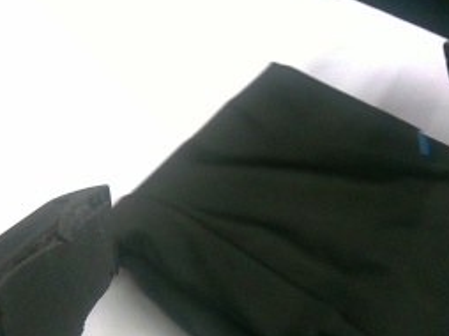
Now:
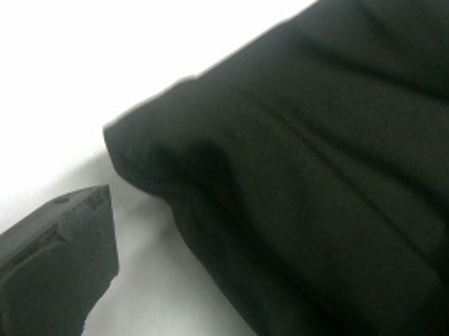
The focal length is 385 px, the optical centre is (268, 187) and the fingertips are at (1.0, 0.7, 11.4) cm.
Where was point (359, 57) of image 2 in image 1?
[243, 152]
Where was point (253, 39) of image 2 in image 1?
[165, 160]
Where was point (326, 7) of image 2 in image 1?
[216, 122]
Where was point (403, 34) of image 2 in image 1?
[274, 125]
